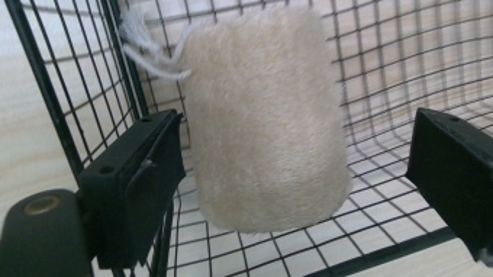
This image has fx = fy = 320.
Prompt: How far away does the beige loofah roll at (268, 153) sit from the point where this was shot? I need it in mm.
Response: Maybe 108mm.

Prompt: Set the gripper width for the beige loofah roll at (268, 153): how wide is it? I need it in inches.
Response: About 2.2in.

